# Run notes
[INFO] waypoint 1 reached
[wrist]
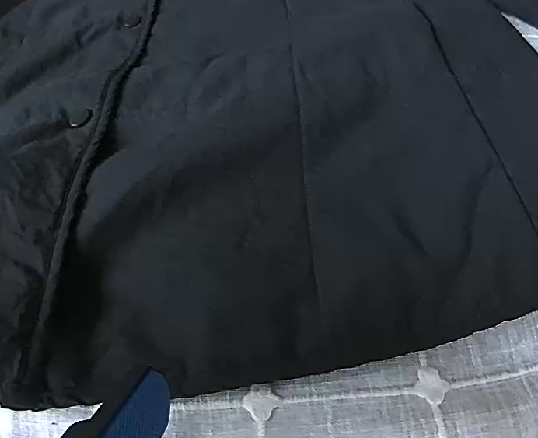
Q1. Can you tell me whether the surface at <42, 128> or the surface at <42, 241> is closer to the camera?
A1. the surface at <42, 241>

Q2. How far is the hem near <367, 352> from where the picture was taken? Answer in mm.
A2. 188 mm

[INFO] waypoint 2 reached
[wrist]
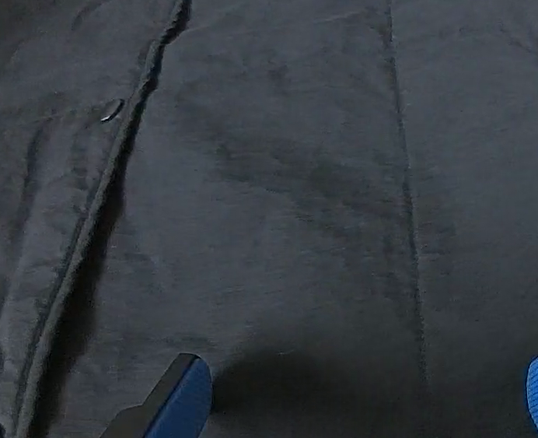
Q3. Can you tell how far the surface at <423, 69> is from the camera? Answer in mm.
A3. 200 mm

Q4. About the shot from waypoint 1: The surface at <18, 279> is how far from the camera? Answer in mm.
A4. 210 mm

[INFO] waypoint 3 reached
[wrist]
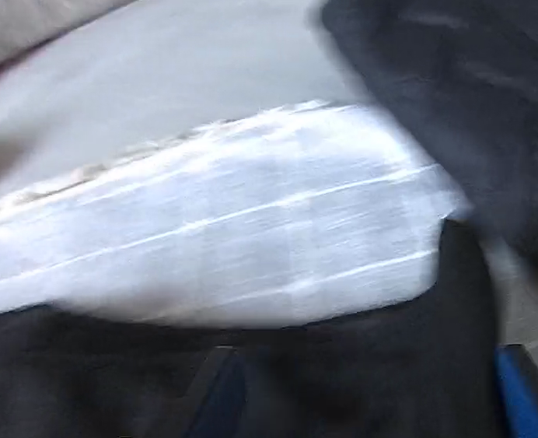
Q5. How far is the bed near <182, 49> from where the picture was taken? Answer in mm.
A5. 596 mm

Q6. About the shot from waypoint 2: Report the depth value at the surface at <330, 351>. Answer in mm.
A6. 147 mm

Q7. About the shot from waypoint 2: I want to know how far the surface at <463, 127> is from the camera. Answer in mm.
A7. 178 mm

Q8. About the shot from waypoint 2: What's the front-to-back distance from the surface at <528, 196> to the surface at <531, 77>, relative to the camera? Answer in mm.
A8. 24 mm

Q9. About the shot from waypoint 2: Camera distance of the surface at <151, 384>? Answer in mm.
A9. 153 mm

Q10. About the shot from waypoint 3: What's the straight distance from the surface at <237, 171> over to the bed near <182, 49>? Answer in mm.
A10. 334 mm

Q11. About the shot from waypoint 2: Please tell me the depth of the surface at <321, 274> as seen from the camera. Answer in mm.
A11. 162 mm

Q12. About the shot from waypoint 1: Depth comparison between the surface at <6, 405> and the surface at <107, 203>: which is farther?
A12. the surface at <107, 203>

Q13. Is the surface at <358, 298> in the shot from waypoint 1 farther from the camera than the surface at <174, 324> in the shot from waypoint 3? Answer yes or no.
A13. no

